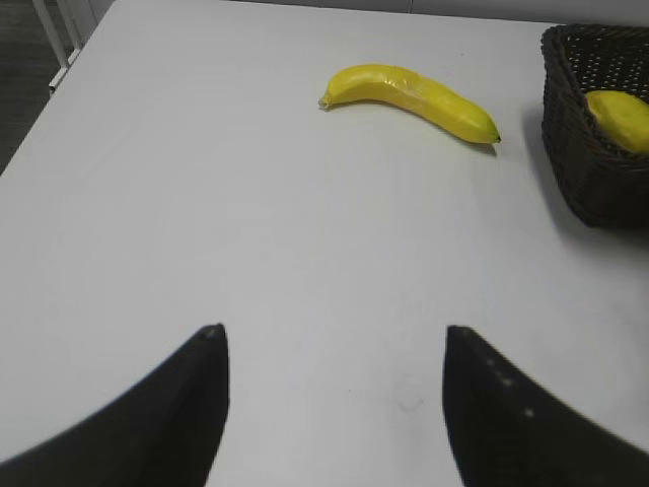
the spot at x=223, y=43 range from camera	603 mm
the spot at x=409, y=72 range from camera	512 mm
the spot at x=25, y=92 range from camera	1416 mm
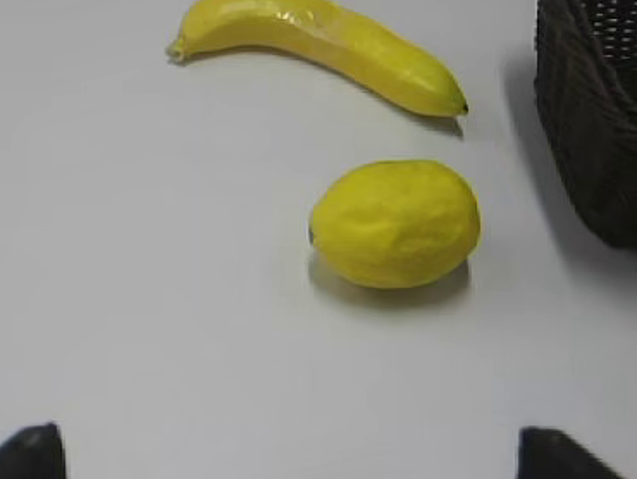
the spot at x=350, y=114 range from camera	511 mm
the spot at x=117, y=302 range from camera	401 mm
the spot at x=83, y=323 range from camera	391 mm
